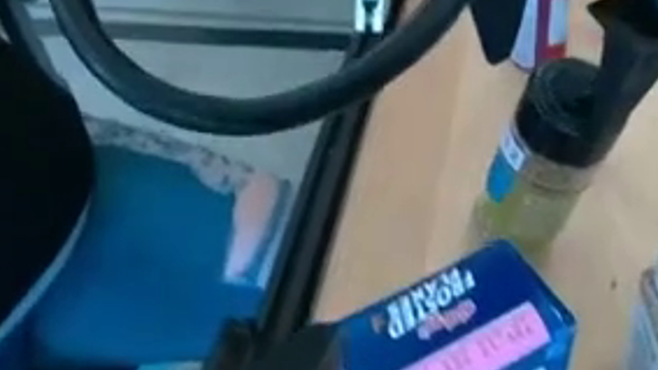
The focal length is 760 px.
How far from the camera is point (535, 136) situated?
0.302 meters

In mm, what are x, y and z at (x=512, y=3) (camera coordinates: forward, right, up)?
(313, 78, 76)

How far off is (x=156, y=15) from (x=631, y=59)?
6.158 feet

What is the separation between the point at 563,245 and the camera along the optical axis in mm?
377

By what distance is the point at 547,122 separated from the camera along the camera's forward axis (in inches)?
11.57

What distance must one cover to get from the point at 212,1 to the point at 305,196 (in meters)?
1.682

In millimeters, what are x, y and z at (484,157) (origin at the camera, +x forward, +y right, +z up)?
(429, 91, 16)

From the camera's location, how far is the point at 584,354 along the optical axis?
0.334 m

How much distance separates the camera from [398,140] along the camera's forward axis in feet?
1.471

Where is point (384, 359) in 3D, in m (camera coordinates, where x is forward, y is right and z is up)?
(0.210, 0.016, -0.049)

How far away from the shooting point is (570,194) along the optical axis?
0.322 metres

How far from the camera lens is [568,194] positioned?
321mm

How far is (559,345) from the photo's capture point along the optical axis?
0.216 meters

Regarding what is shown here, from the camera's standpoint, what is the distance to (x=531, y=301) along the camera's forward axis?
21.6 cm
